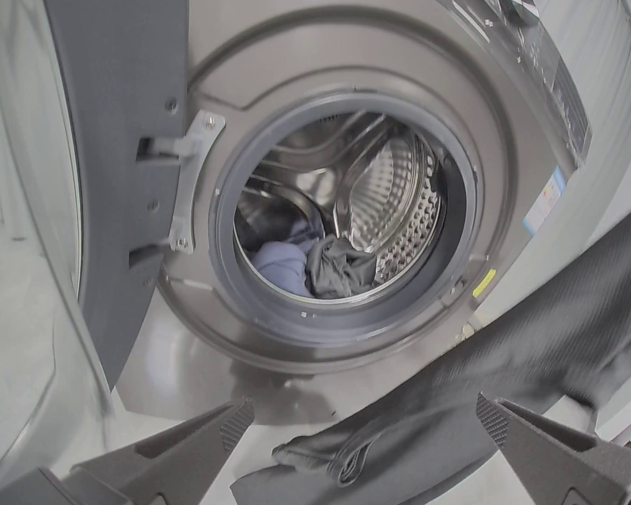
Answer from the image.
1. the spot at pixel (369, 333) vs the spot at pixel (361, 298), which is further away
the spot at pixel (361, 298)
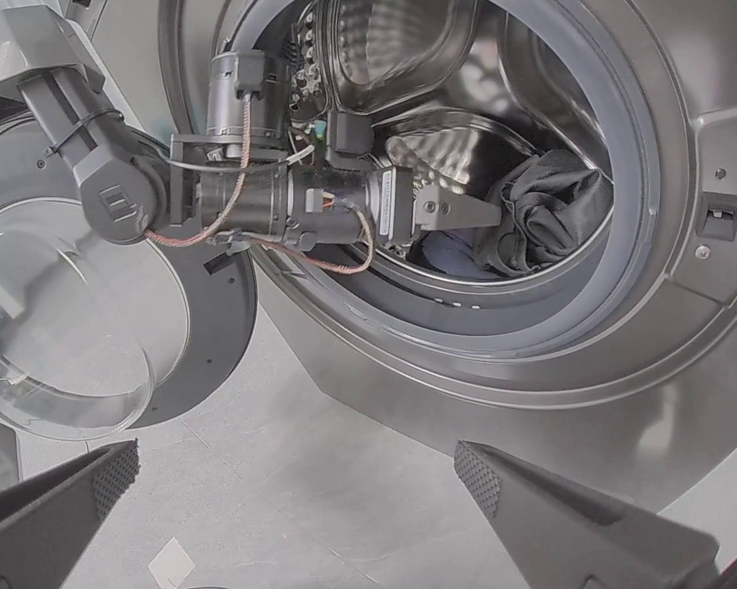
2. the spot at pixel (433, 399) vs the spot at pixel (21, 143), which is further away
the spot at pixel (433, 399)
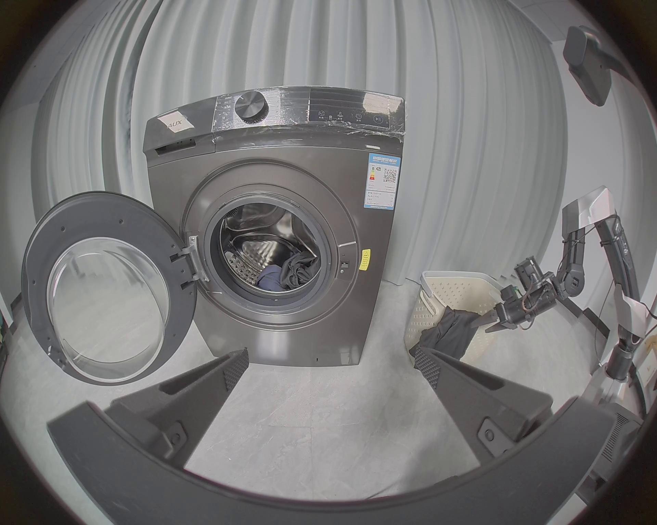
3. the spot at pixel (242, 220) vs the spot at pixel (307, 417), which is further away
the spot at pixel (242, 220)
